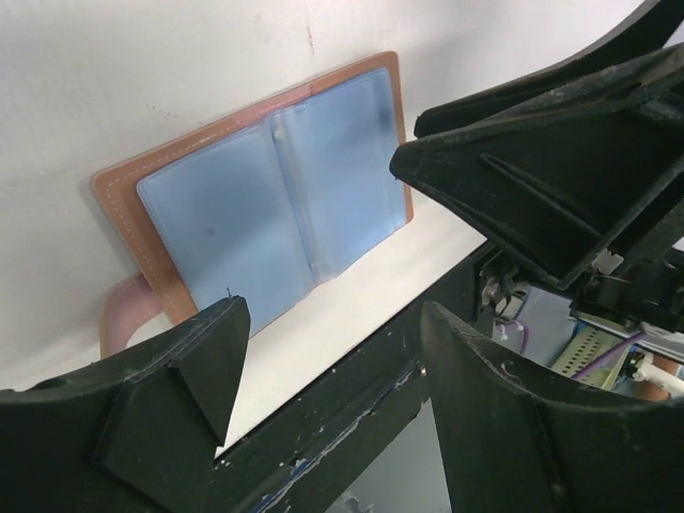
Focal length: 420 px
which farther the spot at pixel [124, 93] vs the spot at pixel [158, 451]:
spot at pixel [124, 93]
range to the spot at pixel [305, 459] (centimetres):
28.9
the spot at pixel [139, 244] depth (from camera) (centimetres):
15.8
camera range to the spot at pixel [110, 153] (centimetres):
14.3
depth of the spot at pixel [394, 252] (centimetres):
28.5
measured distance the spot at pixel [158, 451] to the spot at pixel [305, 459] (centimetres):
23.1
